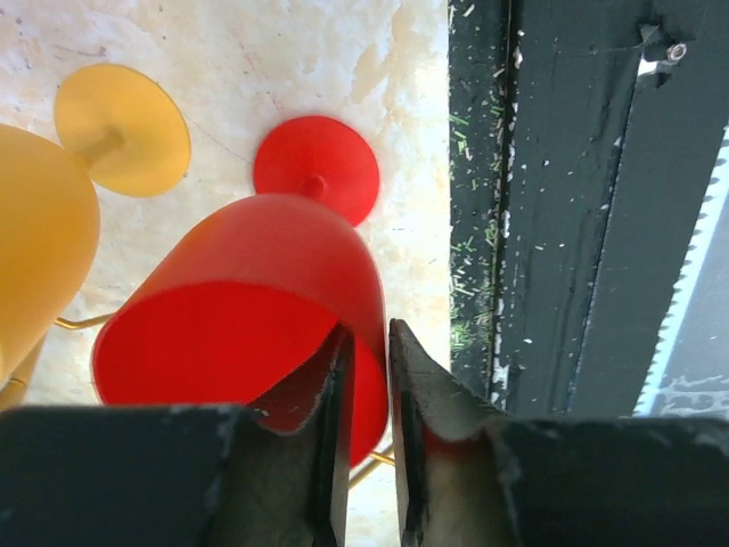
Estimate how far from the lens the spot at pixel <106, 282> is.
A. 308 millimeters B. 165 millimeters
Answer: A.
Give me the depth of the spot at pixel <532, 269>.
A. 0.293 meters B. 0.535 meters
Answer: A.
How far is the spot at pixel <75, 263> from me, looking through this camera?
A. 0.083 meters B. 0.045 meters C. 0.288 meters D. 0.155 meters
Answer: D.
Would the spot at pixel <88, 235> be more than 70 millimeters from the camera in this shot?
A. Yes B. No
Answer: A.
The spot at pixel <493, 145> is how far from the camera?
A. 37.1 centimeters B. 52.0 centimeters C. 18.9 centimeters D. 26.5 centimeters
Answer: D.
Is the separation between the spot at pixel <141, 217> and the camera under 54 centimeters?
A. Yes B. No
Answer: A.
